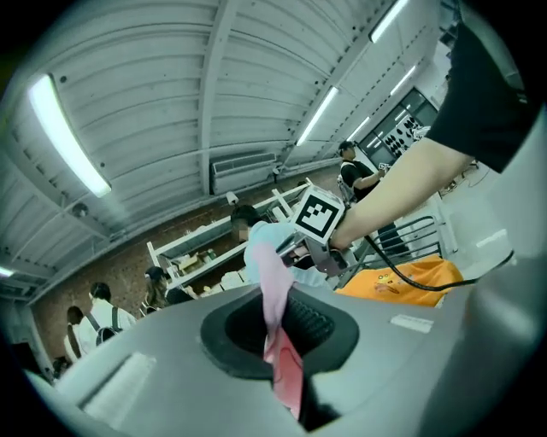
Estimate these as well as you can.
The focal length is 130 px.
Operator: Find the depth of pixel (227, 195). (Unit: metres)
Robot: 1.88
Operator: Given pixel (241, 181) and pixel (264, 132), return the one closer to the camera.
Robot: pixel (264, 132)
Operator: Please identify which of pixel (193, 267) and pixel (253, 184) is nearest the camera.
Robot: pixel (193, 267)
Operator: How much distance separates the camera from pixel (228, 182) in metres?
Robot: 2.20
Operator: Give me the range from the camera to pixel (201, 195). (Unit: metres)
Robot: 2.27
